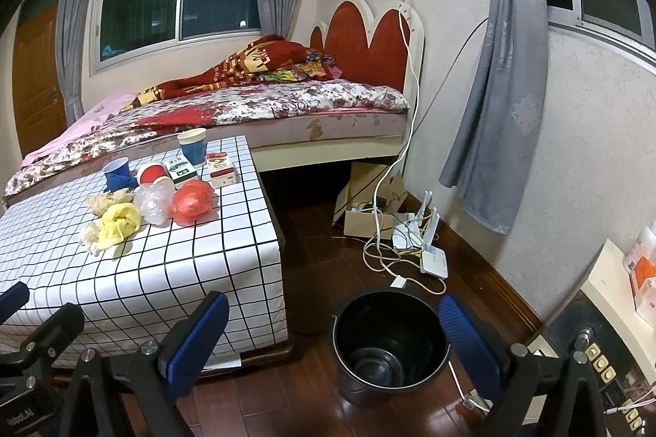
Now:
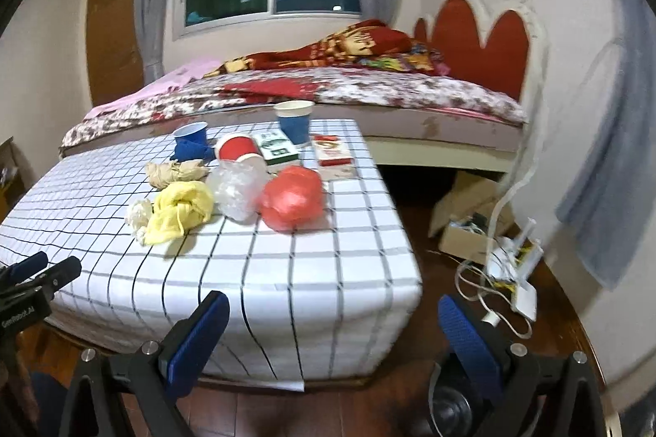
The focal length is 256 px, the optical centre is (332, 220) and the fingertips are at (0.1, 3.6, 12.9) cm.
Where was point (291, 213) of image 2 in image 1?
[189, 211]
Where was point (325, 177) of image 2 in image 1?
[216, 185]
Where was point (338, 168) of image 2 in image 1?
[224, 177]
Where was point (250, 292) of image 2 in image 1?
[170, 267]
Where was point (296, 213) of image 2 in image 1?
[192, 211]
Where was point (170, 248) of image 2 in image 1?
[115, 252]
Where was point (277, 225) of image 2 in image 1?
[183, 223]
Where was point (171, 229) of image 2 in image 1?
[115, 237]
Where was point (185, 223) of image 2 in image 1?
[123, 232]
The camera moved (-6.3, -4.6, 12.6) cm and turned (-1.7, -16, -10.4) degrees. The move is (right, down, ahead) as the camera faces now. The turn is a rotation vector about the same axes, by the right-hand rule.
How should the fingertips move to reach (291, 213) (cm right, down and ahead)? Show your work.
In image 1: (189, 211)
Lens distortion: too large to triangulate
Estimated depth ~ 26.2 cm
Right of the camera = (x - centre x) * depth / focal length = (291 - 332) * 26.2 / 256 = -4.2 cm
Down from the camera = (y - centre y) * depth / focal length = (213 - 220) * 26.2 / 256 = -0.7 cm
Offset = (right, down, depth) - fingertips = (-4.2, -0.7, 26.2) - (0.1, 3.6, 12.9) = (-4.3, -4.3, 13.3) cm
Between the fingers? no
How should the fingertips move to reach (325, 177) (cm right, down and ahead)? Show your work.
In image 1: (216, 185)
Lens distortion: too large to triangulate
Estimated depth ~ 36.8 cm
Right of the camera = (x - centre x) * depth / focal length = (325 - 332) * 36.8 / 256 = -1.0 cm
Down from the camera = (y - centre y) * depth / focal length = (177 - 220) * 36.8 / 256 = -6.2 cm
Offset = (right, down, depth) - fingertips = (-1.0, -6.2, 36.8) - (0.1, 3.6, 12.9) = (-1.1, -9.8, 23.9) cm
Between the fingers? no
